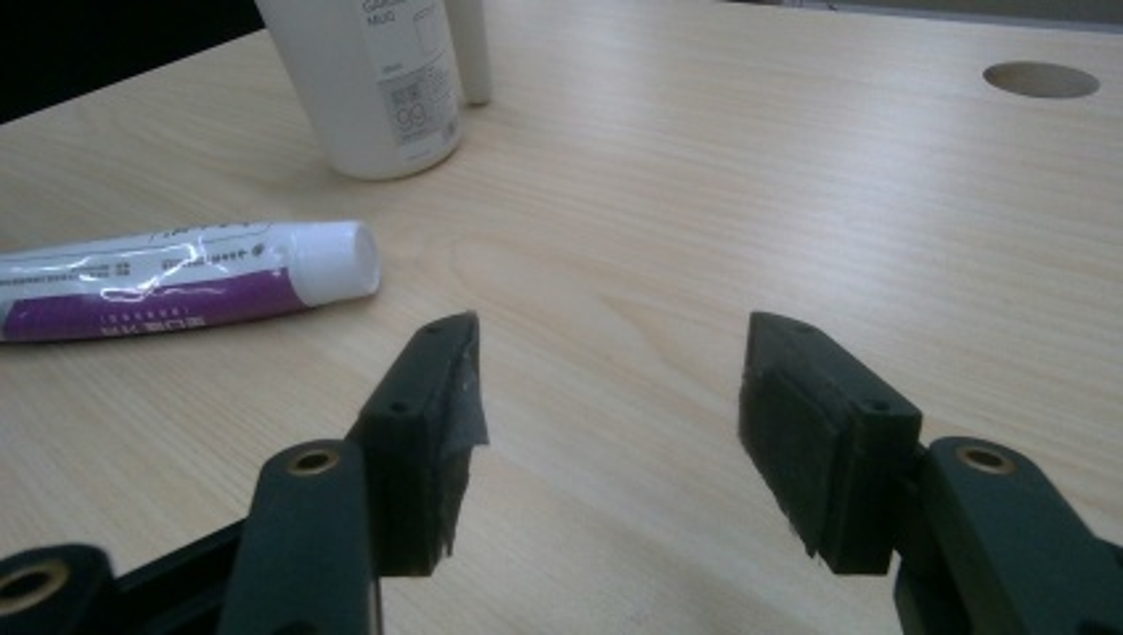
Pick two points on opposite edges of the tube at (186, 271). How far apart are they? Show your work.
True size ≈ 3.3 cm
Edge pixels: (182, 232), (193, 326)
Apparent size = √((193 − 182)² + (326 − 232)²) = 95 px
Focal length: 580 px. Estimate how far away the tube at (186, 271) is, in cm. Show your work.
Distance from the camera = focal length × true size ÷ apparent size = 580 × 3.3 ÷ 95 = 20.1 cm
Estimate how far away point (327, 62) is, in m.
0.230
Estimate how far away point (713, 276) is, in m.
0.200
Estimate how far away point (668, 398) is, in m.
0.164
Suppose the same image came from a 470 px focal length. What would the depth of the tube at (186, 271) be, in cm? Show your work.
Distance from the camera = focal length × true size ÷ apparent size = 470 × 3.3 ÷ 95 = 16.3 cm
